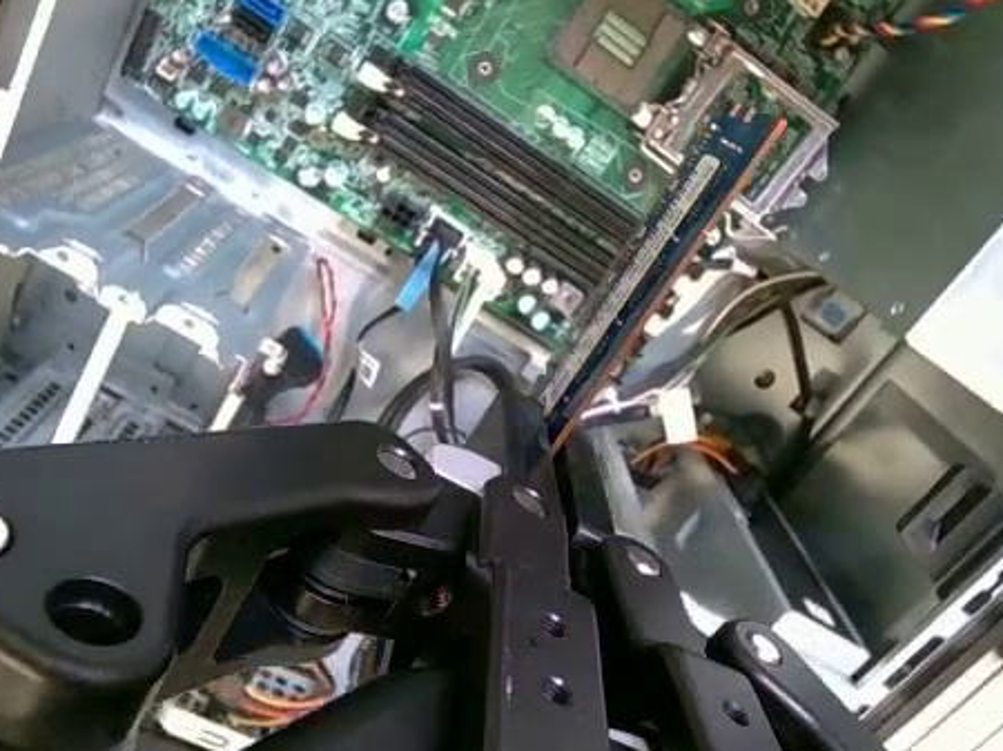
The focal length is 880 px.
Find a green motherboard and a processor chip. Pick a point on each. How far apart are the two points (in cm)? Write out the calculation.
Green motherboard: pixel (542, 50), depth ≈ 34.5 cm
Processor chip: pixel (622, 38), depth ≈ 34.4 cm
Offset across the image ≈ 3.2 cm
Depth offset = 34.5 - 34.4 = 0.1 cm
Total distance = sqrt(offset across the image^2 + depth offset^2) = sqrt(3.2^2 + 0.1^2) = 3.2 cm
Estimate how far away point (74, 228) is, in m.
0.263
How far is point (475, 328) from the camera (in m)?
0.408
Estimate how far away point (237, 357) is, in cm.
26.4
